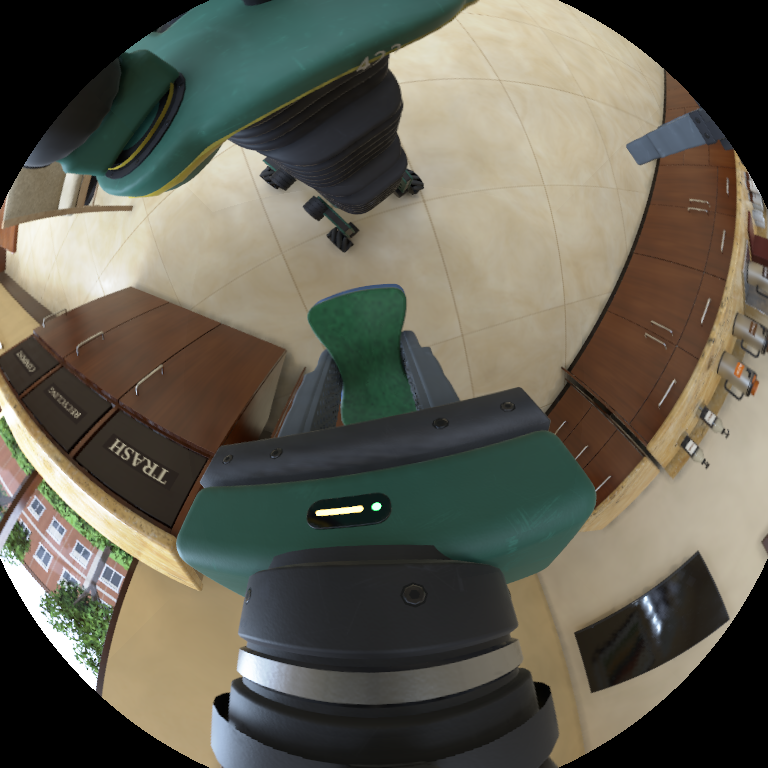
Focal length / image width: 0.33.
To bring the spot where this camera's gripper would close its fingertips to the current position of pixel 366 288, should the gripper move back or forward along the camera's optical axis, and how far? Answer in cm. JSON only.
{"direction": "back", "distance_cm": 3.2}

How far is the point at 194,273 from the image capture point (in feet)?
3.311

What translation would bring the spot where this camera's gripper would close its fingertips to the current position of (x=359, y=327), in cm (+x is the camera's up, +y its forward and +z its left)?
(1.3, -3.0, 0.5)

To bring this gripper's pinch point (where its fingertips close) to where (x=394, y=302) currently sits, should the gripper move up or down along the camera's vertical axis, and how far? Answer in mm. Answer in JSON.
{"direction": "up", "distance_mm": 27}

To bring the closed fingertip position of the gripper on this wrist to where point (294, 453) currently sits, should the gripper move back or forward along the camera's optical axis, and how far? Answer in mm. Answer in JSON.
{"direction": "back", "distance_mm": 113}

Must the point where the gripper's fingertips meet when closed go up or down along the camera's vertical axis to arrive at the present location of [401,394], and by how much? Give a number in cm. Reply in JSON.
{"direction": "down", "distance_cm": 2.9}

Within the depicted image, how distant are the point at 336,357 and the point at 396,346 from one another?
0.127 feet

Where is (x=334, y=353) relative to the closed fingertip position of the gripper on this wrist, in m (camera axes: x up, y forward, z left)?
(-0.002, -0.026, 0.021)

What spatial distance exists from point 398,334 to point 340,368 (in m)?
0.043

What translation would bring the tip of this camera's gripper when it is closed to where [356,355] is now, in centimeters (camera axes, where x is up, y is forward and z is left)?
(-0.3, -2.2, 0.8)

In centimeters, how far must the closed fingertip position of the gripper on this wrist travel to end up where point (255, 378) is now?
89.9

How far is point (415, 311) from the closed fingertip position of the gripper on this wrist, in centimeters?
109.1

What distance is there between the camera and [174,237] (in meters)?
0.886

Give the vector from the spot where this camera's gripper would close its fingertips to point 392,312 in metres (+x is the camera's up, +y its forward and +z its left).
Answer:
(0.021, -0.035, -0.015)

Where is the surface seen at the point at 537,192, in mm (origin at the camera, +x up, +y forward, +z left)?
(999, 886, -801)

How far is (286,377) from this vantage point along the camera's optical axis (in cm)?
135.0

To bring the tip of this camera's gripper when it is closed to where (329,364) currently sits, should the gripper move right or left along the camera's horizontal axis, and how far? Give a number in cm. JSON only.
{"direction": "left", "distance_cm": 2.3}

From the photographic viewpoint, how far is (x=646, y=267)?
0.817 metres

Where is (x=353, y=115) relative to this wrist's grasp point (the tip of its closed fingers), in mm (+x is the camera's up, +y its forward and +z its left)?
(451, 81, 44)

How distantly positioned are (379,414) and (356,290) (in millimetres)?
89
